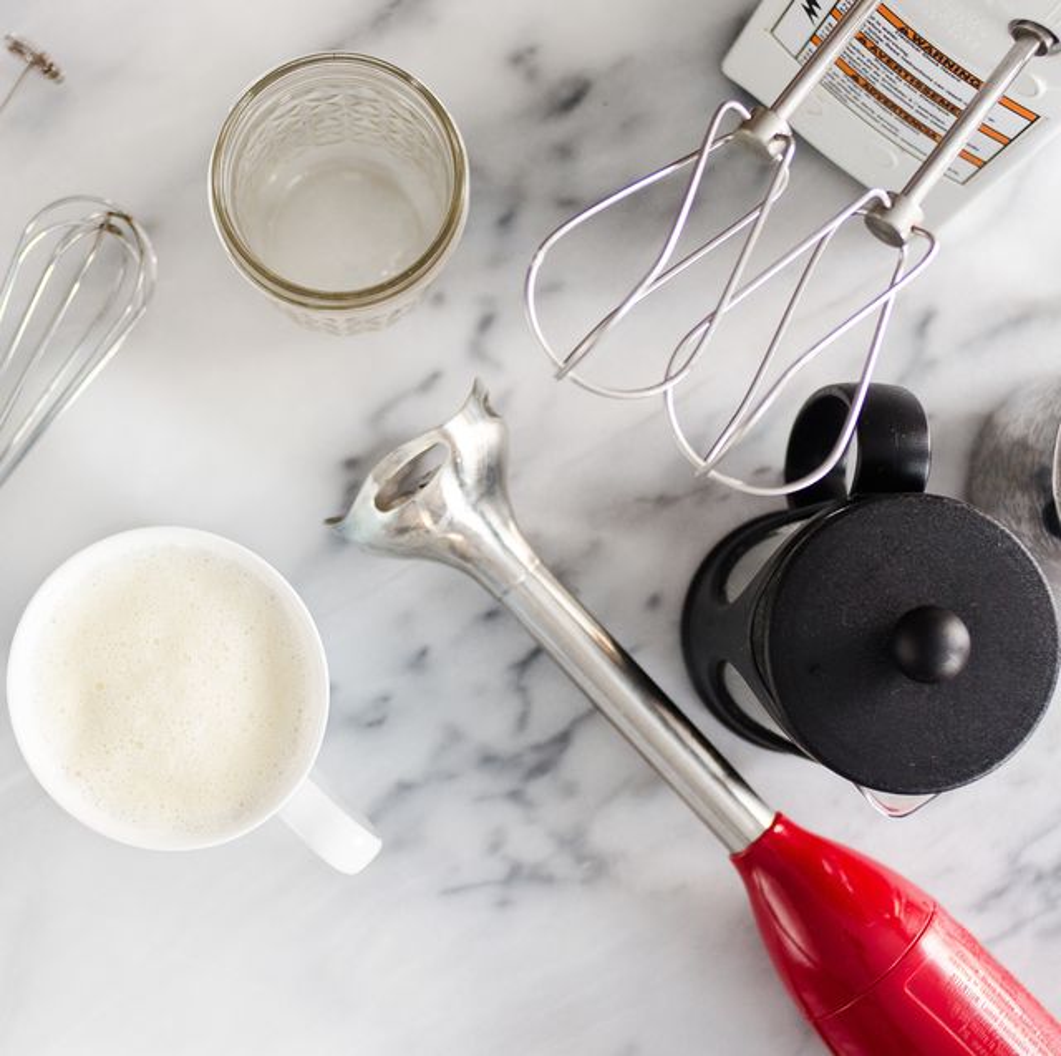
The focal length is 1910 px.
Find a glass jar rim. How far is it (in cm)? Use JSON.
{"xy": [358, 294], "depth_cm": 54.6}
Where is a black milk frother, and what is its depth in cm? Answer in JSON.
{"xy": [874, 614], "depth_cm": 52.4}
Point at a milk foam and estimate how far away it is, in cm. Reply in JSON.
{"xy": [169, 695], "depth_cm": 59.1}
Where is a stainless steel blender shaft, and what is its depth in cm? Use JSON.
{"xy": [496, 552], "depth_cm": 58.5}
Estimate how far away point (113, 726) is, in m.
0.590
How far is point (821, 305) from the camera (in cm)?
62.0
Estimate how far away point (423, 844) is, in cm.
62.2
